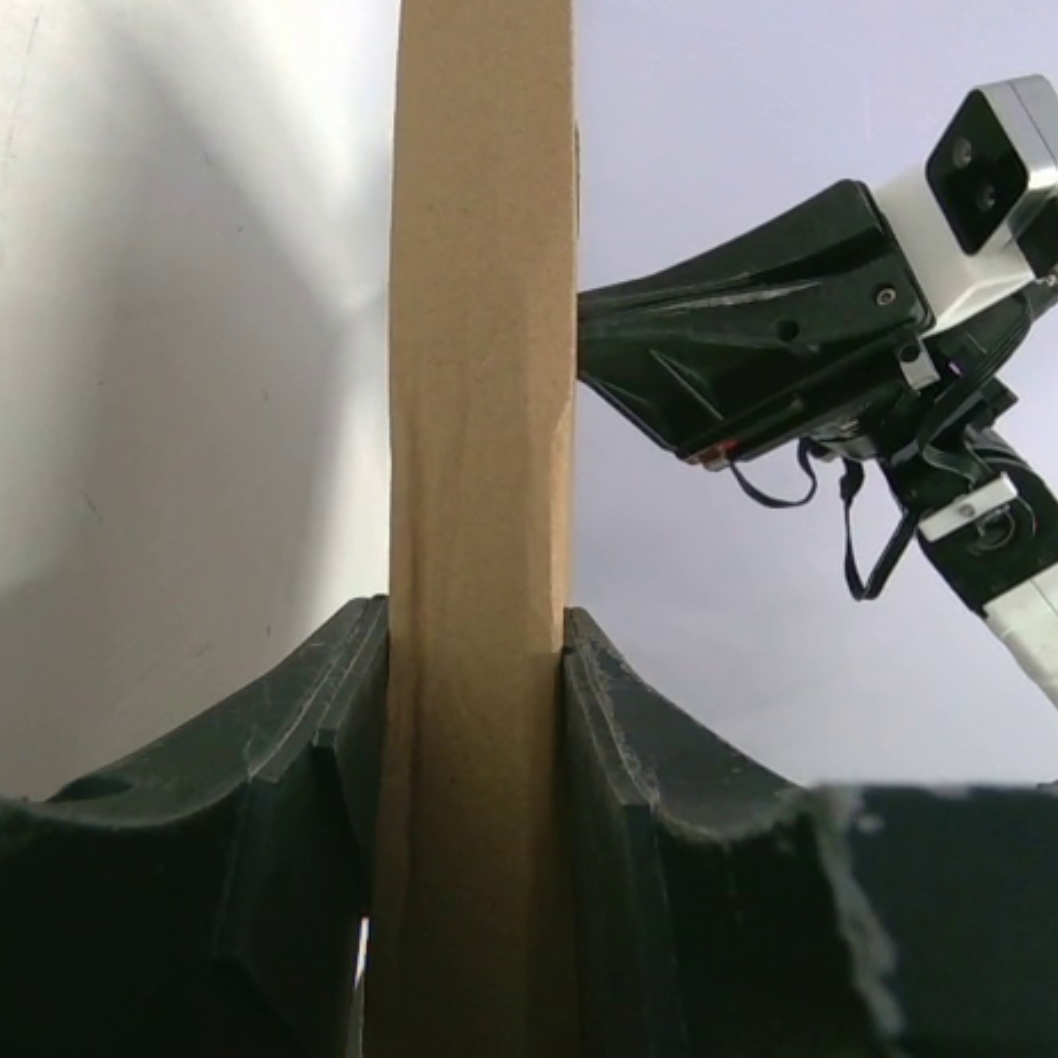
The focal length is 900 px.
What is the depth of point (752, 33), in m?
0.659
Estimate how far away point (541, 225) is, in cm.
13.4
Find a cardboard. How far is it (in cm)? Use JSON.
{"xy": [472, 965], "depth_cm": 11.4}
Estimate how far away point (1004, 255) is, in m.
0.297
